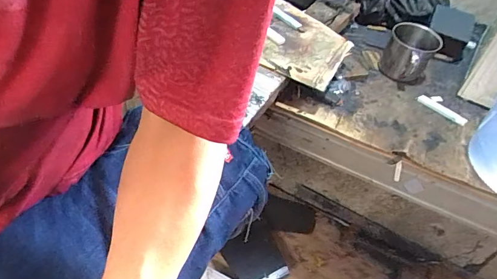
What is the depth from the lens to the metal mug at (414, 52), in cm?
67.5
